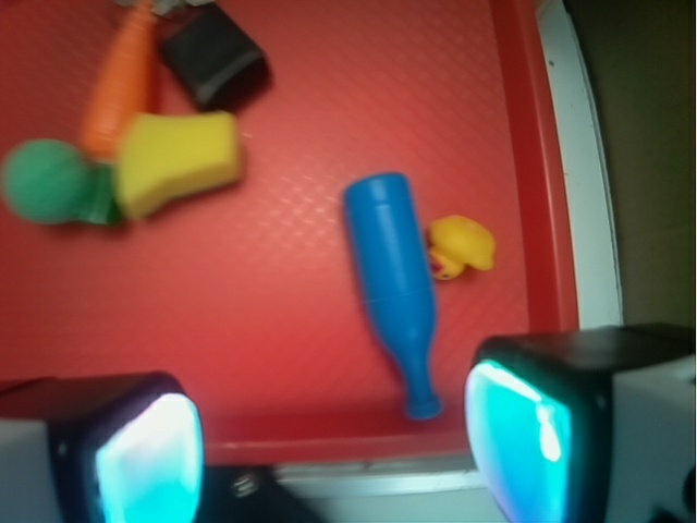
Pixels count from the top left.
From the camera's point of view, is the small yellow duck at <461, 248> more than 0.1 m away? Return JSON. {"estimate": true}
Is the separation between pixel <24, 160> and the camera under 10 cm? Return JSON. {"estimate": false}
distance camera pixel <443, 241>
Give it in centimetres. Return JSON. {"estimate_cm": 18.1}
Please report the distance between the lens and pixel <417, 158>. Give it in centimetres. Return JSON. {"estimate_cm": 19.9}
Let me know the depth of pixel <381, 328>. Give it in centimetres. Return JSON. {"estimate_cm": 17.2}
